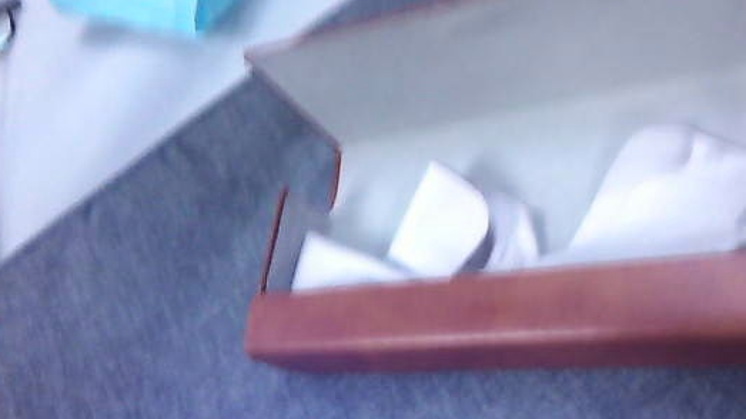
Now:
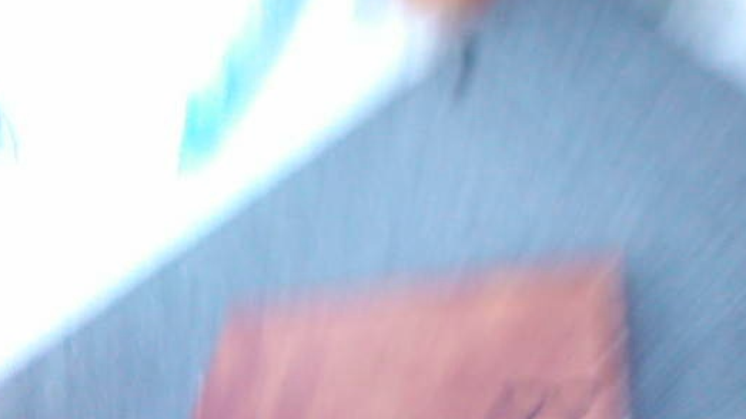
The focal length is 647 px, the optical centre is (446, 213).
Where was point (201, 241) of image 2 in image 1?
[231, 93]
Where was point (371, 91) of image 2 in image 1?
out of view
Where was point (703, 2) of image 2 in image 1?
out of view
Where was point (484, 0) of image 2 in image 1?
out of view
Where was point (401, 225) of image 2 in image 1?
hidden
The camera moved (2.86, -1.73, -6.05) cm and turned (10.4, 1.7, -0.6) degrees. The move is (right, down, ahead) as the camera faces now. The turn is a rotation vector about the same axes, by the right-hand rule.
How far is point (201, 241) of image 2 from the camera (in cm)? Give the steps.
In image 1: (231, 93)
Lens distortion: small
Corrected for the turn = (231, 93) rotated by (-10.4, -1.7, 0.6) degrees = (214, 209)
Shift in y = 209 - 241 = -32 px
Pixels from centre = 209 - 213 = -4 px
Depth = (focal length * move down - pixels from centre * move ahead) / shift = (647 * (-1.73) - (-4) * (-6.05)) / (-32) = (-1119.31 - 24.2) / (-32) = -1143.51 / (-32) = 35.7 cm
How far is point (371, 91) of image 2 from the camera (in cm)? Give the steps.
In image 1: out of view, so can't triangulate
Depth: about 40.5 cm
